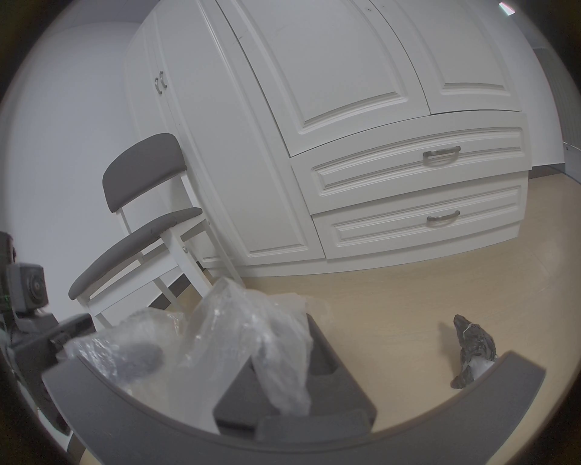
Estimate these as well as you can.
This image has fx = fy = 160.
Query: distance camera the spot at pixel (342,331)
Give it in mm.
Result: Around 373 mm.
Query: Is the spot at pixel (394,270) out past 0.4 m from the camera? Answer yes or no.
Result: yes
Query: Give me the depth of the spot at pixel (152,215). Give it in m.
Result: The depth is 0.824 m.
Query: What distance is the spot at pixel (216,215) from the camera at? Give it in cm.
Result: About 64.6 cm.
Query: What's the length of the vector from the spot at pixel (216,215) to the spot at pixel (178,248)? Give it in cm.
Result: Straight line: 42.0 cm.
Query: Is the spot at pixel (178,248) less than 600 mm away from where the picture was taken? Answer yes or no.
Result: yes
